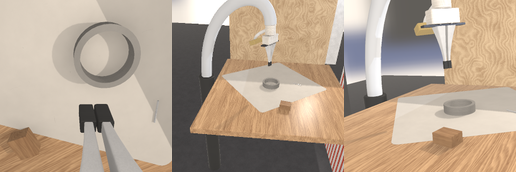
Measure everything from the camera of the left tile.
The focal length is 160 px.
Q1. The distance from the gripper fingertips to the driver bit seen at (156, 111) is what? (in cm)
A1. 21.6

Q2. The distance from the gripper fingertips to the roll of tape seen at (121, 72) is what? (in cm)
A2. 13.6

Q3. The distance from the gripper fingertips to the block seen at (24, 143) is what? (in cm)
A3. 21.7

